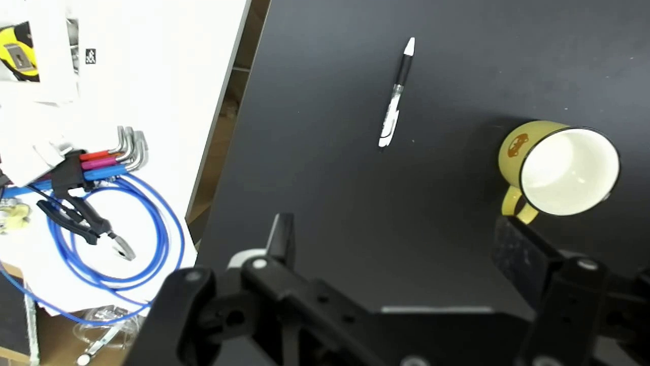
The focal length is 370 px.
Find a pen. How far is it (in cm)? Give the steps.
Location: (396, 94)
Edge pixels: (383, 147), (413, 37)
Span in pixels = sqrt((413 - 383)**2 + (147 - 37)**2) = 114 px
True span ~ 13.1 cm
Distance from the camera = focal length * true span / span in pixels = 370 * 13.1 / 114 = 42.5 cm
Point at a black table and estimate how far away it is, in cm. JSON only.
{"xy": [330, 152], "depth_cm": 48.2}
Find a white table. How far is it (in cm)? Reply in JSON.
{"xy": [177, 116], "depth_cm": 51.0}
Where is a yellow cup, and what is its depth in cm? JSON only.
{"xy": [556, 168], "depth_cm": 37.7}
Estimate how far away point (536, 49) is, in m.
0.422
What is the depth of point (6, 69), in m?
0.505
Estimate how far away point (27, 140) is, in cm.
53.5
